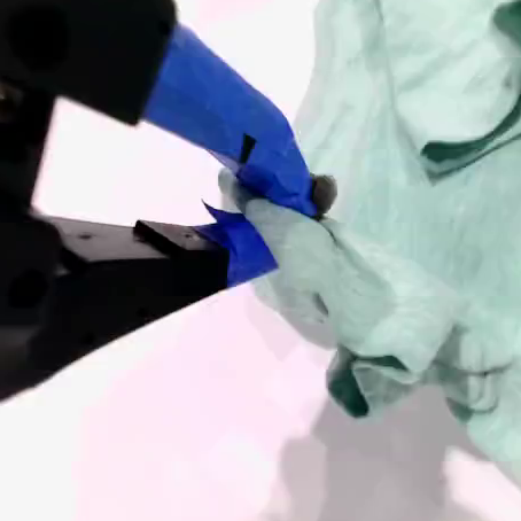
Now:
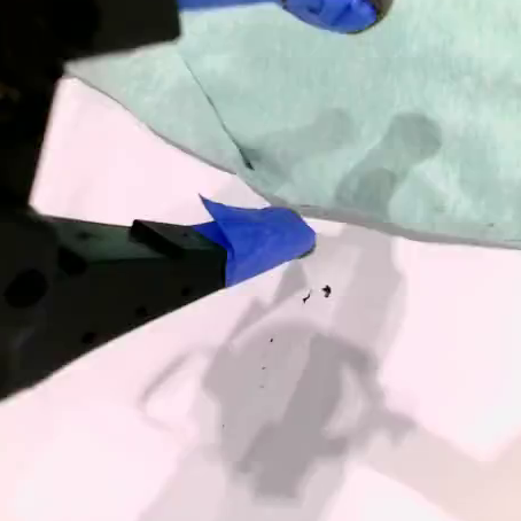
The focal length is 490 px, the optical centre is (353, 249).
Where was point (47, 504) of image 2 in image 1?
out of view
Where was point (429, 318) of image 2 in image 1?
out of view
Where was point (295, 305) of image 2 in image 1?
out of view
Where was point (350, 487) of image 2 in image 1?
out of view
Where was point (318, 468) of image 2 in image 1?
out of view
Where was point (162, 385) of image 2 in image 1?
out of view
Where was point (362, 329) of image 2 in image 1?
out of view
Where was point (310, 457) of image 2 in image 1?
out of view
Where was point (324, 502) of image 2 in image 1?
out of view
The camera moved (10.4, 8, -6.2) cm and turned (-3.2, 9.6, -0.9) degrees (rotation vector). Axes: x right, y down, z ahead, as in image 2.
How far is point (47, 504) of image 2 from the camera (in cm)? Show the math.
In image 1: out of view, so can't triangulate
Depth by eye ≈ 19.4 cm
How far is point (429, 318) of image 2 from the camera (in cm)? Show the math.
In image 1: out of view, so can't triangulate
Depth by eye ≈ 14.0 cm
